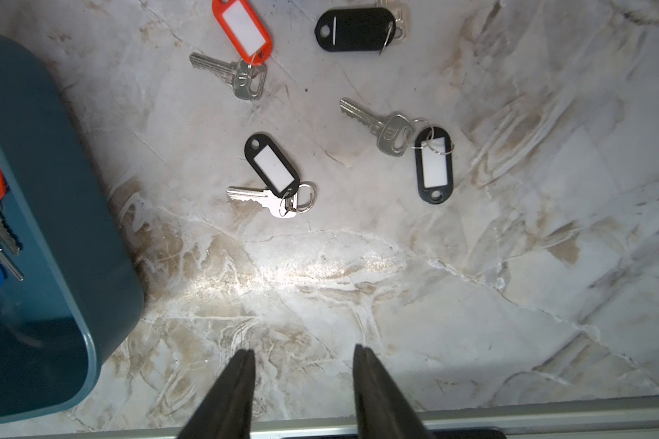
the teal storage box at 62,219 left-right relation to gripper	left
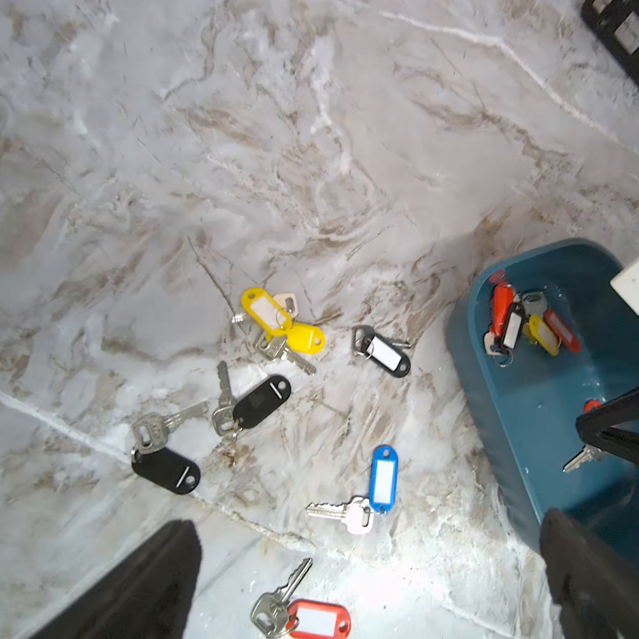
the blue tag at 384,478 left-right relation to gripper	right
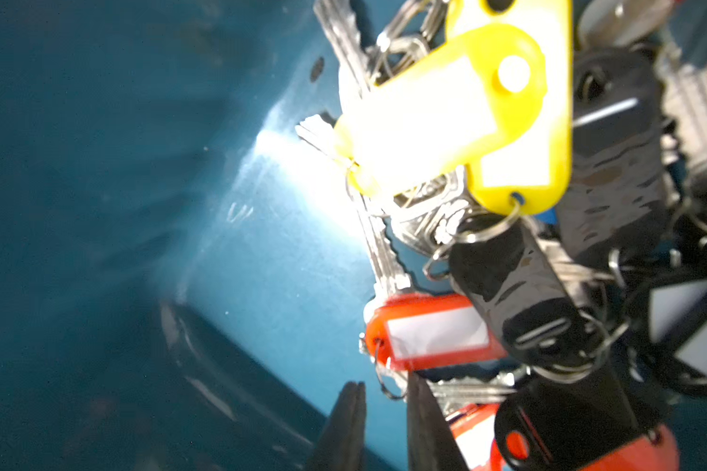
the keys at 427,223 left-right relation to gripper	right
